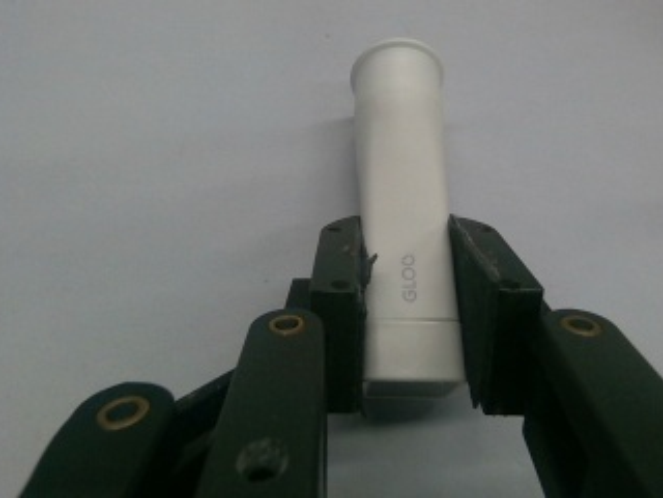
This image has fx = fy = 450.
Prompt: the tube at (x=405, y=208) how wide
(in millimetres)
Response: 18

